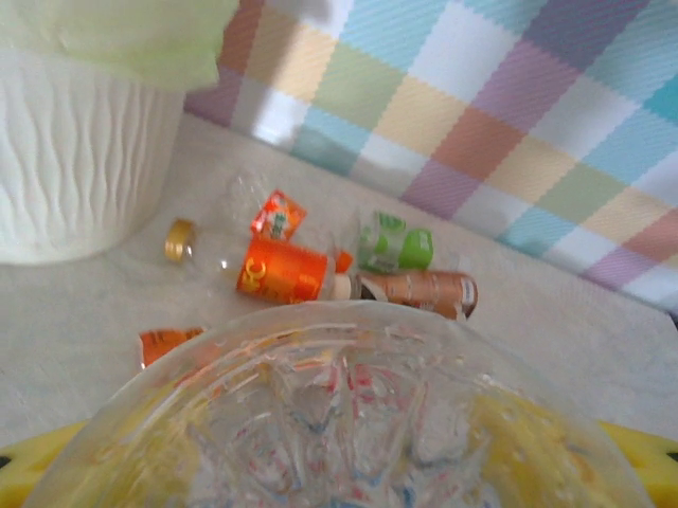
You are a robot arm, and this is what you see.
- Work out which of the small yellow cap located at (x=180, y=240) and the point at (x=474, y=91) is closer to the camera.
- The small yellow cap located at (x=180, y=240)
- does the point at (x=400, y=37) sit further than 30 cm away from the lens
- Yes
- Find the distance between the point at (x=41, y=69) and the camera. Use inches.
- ~8.2 in
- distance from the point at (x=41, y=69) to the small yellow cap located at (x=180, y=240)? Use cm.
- ~18.8 cm
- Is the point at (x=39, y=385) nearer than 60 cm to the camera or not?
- Yes
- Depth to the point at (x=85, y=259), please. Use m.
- ~0.372 m
